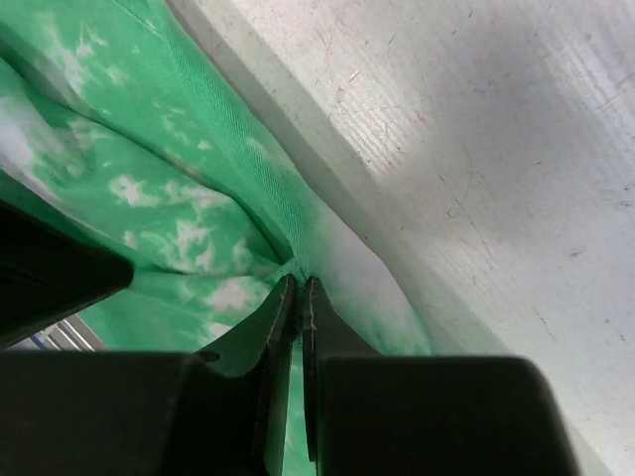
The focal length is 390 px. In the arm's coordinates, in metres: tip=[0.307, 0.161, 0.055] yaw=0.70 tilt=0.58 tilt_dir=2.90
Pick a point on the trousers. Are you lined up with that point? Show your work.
Trousers: at (149, 178)
Where the gripper would land: (316, 268)
Gap right in the image ≈ -0.091 m
Gap up in the image ≈ 0.027 m
Image right, in the arm's axes = (cos(yaw), sin(yaw)) = (cos(0.70), sin(0.70)) = (0.765, 0.644)
Image up, in the arm's axes = (-sin(yaw), cos(yaw)) = (-0.644, 0.765)
Move = gap right × image right + gap up × image up = -0.091 × (0.765, 0.644) + 0.027 × (-0.644, 0.765) = (-0.087, -0.038) m
Target = tip + move = (0.307, 0.161) + (-0.087, -0.038) = (0.220, 0.123) m
Length of the move = √((-0.087)² + (-0.038)²) = 0.095 m
Lined up (within 0.02 m)? 0.095 ≥ 0.02, so no
